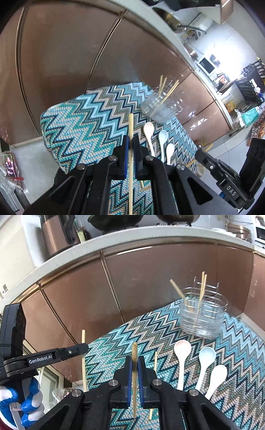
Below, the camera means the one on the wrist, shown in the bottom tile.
Depth ordering question: the counter run copper-coloured cabinet doors seen at (145, 276) in front of the pale blue spoon seen at (206, 355) relative to the camera? Return a boolean. False
Depth ordering question: the white spoon seen at (219, 373) in front of the pinkish spoon seen at (182, 349) relative to the camera? Return a boolean. True
Depth ordering question: the point at (45, 400) in front of the point at (182, 267) relative to the camera? Return a boolean. False
Depth ordering question: the point at (137, 322) in front of the point at (171, 427) relative to the camera? Return a boolean. False
